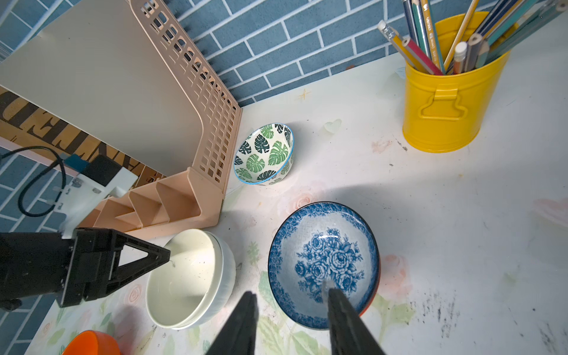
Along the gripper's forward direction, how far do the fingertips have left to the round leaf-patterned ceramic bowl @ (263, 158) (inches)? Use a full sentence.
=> Along the tool axis, the round leaf-patterned ceramic bowl @ (263, 158) sits beyond the tool tip by 12.9 inches.
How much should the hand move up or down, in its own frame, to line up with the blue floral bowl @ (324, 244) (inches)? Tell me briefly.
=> Move the gripper 3.6 inches down.
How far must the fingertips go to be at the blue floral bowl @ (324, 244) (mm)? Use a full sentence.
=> Measured from the fingertips, the blue floral bowl @ (324, 244) is 169 millimetres away.
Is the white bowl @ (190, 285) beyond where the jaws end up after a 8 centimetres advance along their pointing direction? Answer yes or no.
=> Yes.
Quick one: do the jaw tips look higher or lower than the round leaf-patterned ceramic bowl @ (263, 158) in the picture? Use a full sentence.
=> The jaw tips are lower in the picture.
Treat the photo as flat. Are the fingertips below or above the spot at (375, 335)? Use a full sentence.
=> The fingertips appear above the spot at (375, 335) in the photo.
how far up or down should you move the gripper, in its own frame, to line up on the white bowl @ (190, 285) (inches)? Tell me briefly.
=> Move 7.0 inches down.
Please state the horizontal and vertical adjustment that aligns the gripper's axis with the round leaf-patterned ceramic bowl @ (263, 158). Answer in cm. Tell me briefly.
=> Move 5.1 centimetres left and 5.3 centimetres down.
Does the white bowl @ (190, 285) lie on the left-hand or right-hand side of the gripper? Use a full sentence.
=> Relative to the gripper, the white bowl @ (190, 285) is on the left.
